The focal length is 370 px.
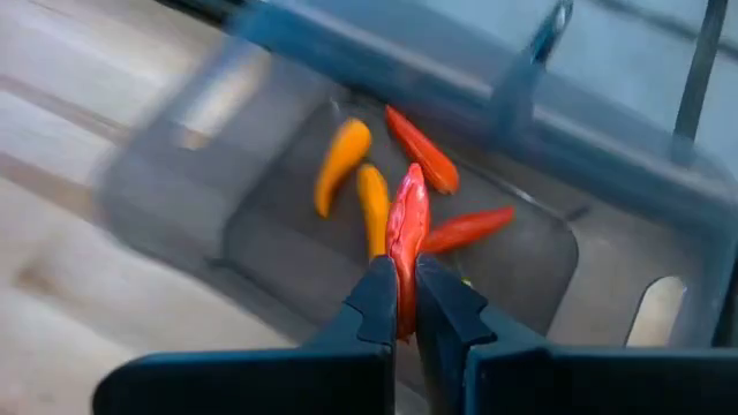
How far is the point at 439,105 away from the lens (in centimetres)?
21.2

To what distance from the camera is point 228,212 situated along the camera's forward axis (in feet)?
0.673

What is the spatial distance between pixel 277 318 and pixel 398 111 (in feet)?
0.439

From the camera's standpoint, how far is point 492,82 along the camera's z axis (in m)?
0.191

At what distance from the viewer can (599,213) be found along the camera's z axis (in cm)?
21.1

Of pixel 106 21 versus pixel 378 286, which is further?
pixel 106 21

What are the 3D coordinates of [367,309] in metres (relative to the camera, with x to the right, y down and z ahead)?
(-0.002, 0.019, 0.071)

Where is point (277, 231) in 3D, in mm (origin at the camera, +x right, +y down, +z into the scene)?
(-53, 12, 203)

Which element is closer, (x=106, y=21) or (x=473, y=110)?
(x=473, y=110)

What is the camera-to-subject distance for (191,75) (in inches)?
9.09

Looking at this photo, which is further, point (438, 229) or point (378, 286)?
point (438, 229)

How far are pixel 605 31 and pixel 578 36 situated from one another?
116 mm

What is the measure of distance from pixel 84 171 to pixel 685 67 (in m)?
1.809

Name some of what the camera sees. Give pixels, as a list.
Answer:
- red pepper (407,236)

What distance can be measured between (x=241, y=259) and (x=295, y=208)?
0.040 m

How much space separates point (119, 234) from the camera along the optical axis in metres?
0.198

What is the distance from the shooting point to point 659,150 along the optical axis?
0.172 m

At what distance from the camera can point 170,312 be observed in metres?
0.188
